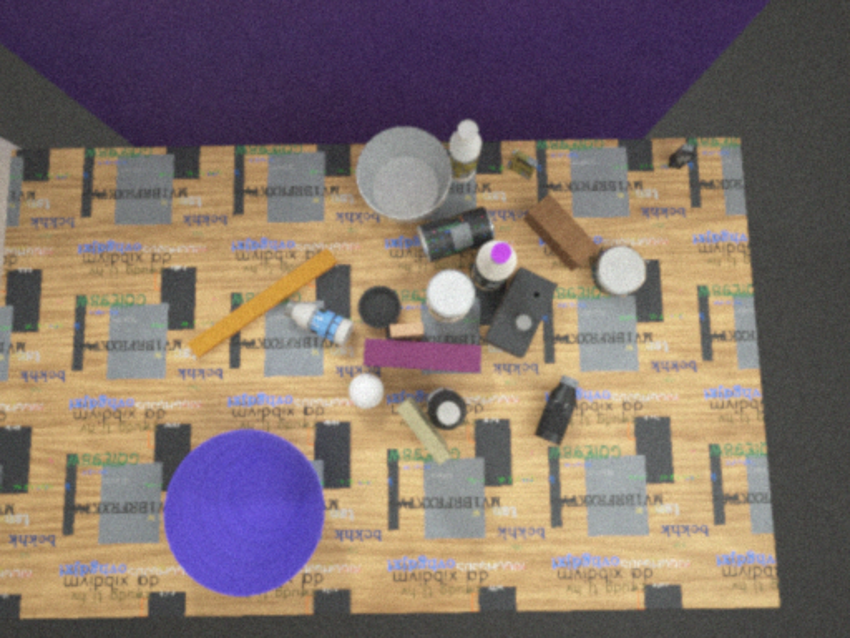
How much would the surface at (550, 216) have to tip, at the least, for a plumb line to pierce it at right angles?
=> roughly 1°
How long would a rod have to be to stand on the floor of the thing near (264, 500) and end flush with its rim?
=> roughly 113 millimeters
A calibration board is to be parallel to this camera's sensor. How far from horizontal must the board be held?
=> roughly 6°
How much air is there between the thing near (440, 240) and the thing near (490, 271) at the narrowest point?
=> roughly 12 millimeters
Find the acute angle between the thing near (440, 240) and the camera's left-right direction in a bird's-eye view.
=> roughly 17°
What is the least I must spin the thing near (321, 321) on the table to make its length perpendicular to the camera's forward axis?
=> roughly 24°
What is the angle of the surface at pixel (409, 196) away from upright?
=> roughly 90°
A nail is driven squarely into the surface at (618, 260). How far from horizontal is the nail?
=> roughly 90°
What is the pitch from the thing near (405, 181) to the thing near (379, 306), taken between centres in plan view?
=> roughly 220 millimeters
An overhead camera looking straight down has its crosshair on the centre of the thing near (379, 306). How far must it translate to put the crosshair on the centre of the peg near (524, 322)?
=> roughly 237 millimeters
